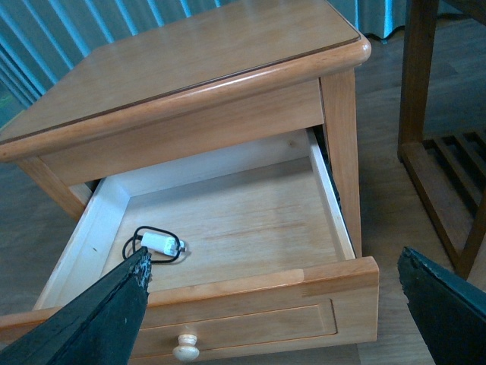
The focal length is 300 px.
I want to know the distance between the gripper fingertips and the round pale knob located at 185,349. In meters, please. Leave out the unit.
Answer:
0.238
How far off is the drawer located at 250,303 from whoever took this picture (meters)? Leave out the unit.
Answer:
0.257
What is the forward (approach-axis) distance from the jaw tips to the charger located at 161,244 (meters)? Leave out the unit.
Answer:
0.238
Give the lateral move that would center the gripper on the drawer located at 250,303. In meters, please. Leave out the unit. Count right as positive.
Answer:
-0.003
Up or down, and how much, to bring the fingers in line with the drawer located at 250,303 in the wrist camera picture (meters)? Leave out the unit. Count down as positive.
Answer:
+0.146
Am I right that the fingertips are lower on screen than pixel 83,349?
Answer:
no
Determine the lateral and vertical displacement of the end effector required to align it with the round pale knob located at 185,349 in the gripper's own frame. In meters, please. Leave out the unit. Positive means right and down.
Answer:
[-0.064, +0.209]
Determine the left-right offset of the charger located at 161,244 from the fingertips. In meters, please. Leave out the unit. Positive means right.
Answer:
-0.120
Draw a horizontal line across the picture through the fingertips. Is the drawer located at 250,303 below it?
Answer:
yes
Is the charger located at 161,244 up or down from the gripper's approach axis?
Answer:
down
